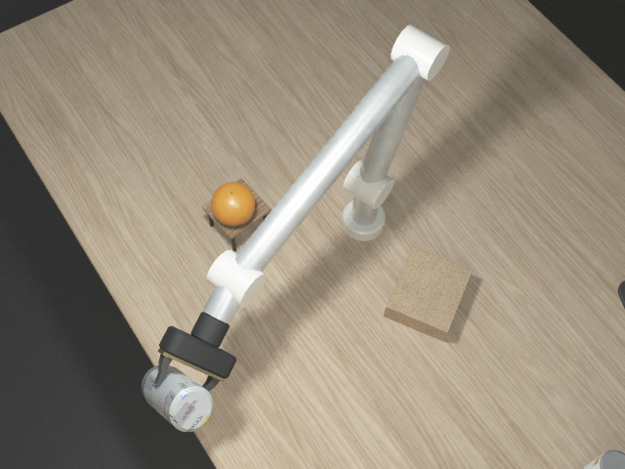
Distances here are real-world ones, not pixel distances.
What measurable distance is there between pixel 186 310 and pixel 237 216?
21.1cm

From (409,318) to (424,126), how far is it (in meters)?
0.470

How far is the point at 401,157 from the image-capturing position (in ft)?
5.581

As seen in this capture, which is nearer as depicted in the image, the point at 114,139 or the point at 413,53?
the point at 413,53

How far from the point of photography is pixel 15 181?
2.523 meters

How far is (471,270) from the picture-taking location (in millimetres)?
1524

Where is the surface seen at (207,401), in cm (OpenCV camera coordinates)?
(-15.9, 25.2, 121.4)

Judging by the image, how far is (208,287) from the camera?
5.095 feet

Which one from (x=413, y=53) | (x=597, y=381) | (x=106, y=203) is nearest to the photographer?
(x=413, y=53)

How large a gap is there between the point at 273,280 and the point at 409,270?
0.263 meters

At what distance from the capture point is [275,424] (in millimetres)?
1429

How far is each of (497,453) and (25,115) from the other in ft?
3.904

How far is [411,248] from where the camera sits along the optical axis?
154.5 cm

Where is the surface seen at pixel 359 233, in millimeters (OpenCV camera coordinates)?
(93, -3, 1577)

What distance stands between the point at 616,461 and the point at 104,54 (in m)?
1.345

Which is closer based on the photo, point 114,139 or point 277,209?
point 277,209

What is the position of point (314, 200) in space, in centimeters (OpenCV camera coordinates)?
(0.4, -5.4, 127.8)

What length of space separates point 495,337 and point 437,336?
11.3 centimetres

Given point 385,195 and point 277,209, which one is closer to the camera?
point 277,209

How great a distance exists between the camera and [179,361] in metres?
1.244

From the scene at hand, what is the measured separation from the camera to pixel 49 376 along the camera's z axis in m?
2.225

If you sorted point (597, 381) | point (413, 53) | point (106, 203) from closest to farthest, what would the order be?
point (413, 53)
point (597, 381)
point (106, 203)

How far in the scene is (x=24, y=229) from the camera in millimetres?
2443
